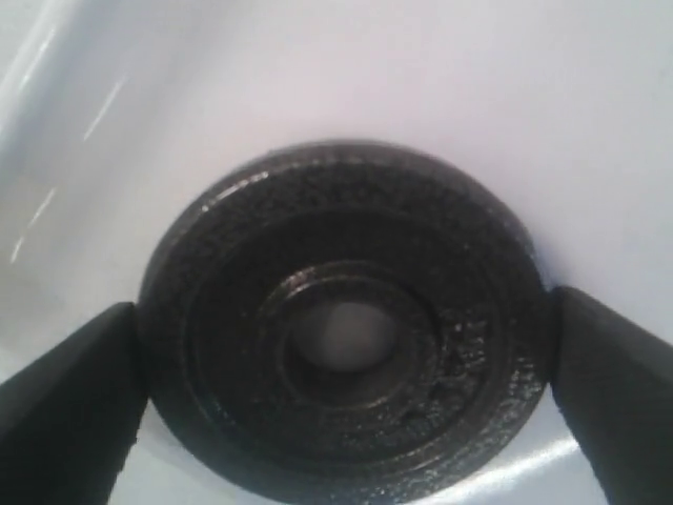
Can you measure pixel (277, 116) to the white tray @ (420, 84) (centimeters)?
approximately 3.0cm
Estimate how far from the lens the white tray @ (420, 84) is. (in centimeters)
approximately 10.5cm
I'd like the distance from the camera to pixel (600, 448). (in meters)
approximately 0.092m
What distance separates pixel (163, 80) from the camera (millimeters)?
approximately 107mm
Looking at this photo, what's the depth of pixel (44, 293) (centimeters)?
approximately 12.4cm
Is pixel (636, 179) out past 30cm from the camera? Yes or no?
no
